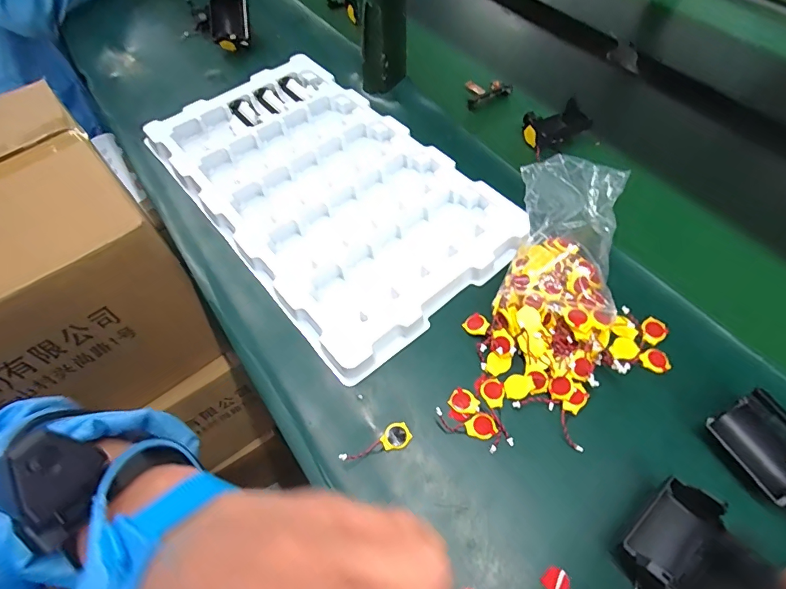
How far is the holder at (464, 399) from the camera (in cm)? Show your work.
Opposite edges: (452, 392), (478, 410)
Actual size ≈ 2.6 cm
Size in pixels = √((478 − 452)² + (410 − 392)²) = 32 px
Focal length ≈ 430 px
Distance = focal length × actual size / size in pixels = 430 × 2.6 / 32 = 34.9 cm
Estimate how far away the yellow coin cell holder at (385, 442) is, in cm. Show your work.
Opposite edges: (342, 461), (405, 423)
Actual size ≈ 5.8 cm
Size in pixels = √((405 − 342)² + (461 − 423)²) = 74 px
Distance = focal length × actual size / size in pixels = 430 × 5.8 / 74 = 33.7 cm
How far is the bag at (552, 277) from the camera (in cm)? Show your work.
Opposite edges: (597, 164), (553, 374)
Actual size ≈ 19.5 cm
Size in pixels = √((597 − 553)² + (374 − 164)²) = 215 px
Distance = focal length × actual size / size in pixels = 430 × 19.5 / 215 = 39.0 cm
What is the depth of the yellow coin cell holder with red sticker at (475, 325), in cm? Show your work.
Opposite edges: (465, 319), (487, 331)
Actual size ≈ 2.2 cm
Size in pixels = √((487 − 465)² + (331 − 319)²) = 25 px
Distance = focal length × actual size / size in pixels = 430 × 2.2 / 25 = 37.8 cm
